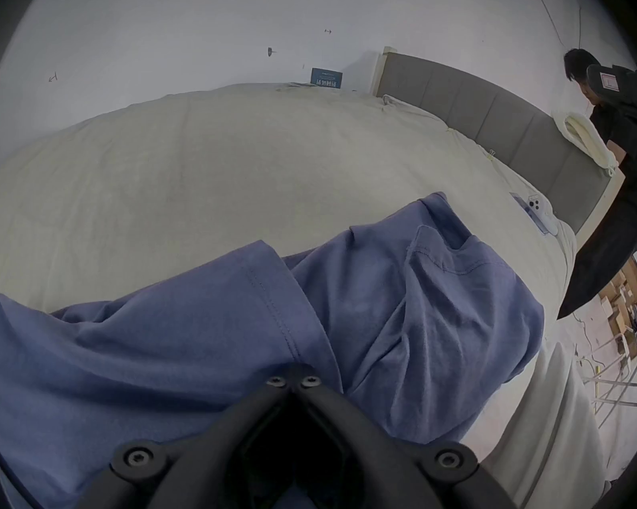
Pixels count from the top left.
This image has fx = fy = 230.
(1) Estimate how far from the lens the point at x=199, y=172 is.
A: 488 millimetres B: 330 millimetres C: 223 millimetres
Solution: C
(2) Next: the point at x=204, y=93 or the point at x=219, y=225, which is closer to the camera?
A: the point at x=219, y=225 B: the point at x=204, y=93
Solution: A
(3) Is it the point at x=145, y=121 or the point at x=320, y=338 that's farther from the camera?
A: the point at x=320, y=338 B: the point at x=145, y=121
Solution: B
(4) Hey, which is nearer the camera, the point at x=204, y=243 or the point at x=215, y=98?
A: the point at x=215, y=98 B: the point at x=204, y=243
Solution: B
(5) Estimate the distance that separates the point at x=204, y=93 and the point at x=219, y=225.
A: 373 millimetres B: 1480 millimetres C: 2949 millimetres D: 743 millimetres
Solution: D
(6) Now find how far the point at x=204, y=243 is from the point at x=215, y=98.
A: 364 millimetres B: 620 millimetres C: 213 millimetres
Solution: B
